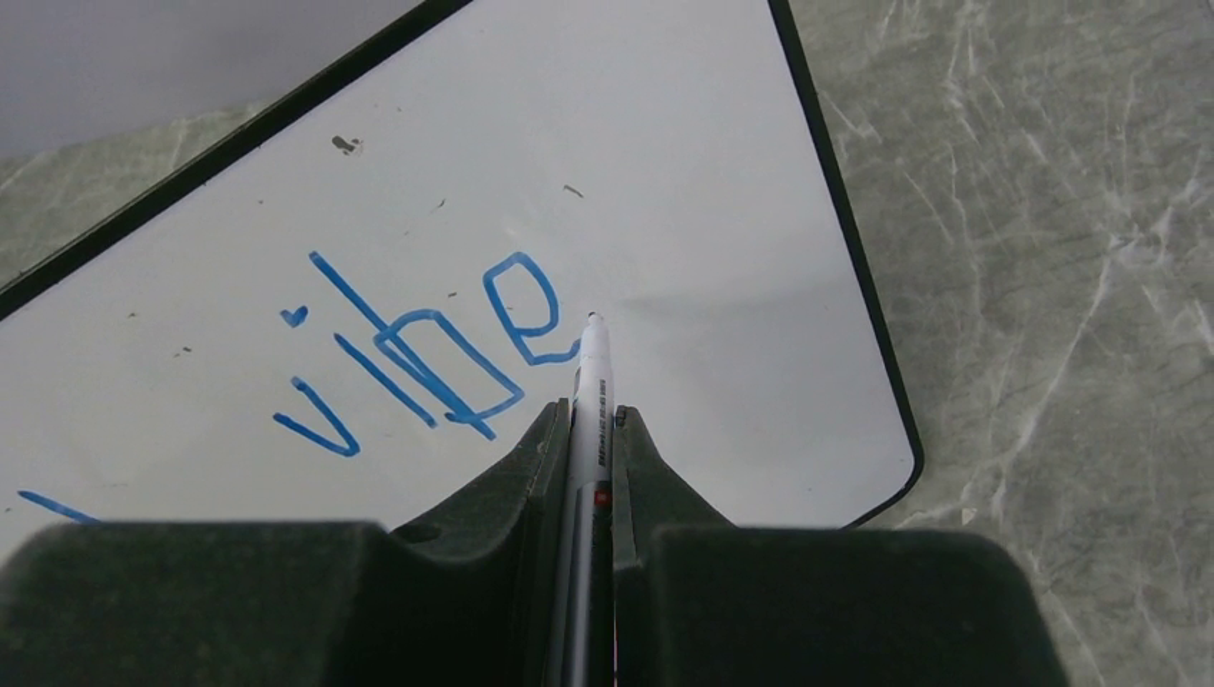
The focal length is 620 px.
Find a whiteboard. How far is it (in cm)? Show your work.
Position in the image: (546, 163)
Edges: (16, 283), (860, 256)
Apparent size = sqrt((860 - 16)**2 + (283 - 256)**2) = 844 px
Actual size ~ 25.8 cm
Distance = focal length * actual size / apparent size = 620 * 25.8 / 844 = 19.0 cm
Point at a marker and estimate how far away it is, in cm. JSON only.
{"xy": [579, 644], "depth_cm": 8.0}
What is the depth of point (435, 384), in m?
0.21
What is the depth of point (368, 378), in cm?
19.8
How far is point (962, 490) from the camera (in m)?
0.33
